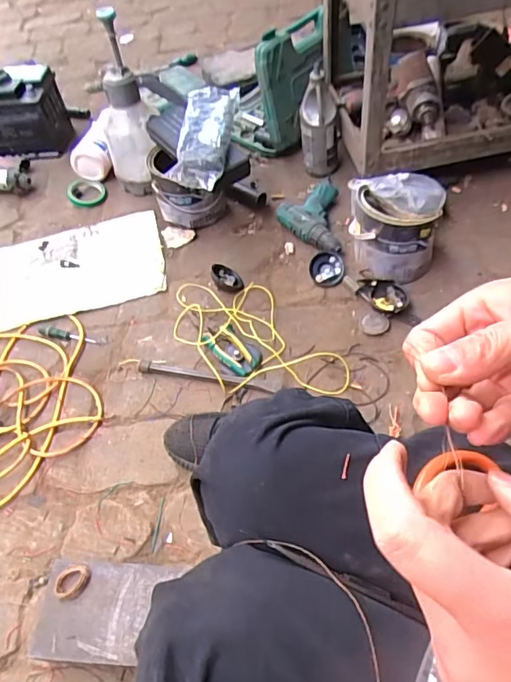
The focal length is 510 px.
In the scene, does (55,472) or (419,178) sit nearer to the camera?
(55,472)

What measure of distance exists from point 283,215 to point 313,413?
759 millimetres

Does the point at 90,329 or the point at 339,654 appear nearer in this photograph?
the point at 339,654

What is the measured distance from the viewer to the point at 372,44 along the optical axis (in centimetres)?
84.3

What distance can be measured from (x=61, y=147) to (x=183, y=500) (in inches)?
38.34

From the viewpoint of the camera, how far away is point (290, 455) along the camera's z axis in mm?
345

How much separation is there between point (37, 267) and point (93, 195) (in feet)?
0.794

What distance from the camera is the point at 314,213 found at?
1078mm

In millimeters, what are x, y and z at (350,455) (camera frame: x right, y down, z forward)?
(66, 79, 352)

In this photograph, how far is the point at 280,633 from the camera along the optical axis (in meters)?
0.282

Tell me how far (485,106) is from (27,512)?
119.2 cm

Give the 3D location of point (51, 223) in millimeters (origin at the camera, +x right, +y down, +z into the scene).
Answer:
(-469, -269, 1170)

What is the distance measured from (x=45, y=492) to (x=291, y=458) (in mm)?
625

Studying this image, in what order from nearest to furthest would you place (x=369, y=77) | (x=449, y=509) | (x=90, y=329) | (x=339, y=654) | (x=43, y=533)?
(x=449, y=509)
(x=339, y=654)
(x=43, y=533)
(x=369, y=77)
(x=90, y=329)

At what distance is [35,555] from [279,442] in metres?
0.599

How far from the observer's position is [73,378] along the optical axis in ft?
3.071

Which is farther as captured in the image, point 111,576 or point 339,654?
point 111,576

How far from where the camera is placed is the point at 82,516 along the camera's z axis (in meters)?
0.797

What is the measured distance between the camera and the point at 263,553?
330mm

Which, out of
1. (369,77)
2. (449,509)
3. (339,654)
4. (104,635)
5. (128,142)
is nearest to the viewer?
(449,509)

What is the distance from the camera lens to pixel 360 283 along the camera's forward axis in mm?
980

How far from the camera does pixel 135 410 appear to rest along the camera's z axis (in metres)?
0.893

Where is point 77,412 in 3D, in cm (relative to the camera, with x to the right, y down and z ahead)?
(-31.2, 12.5, 89.3)
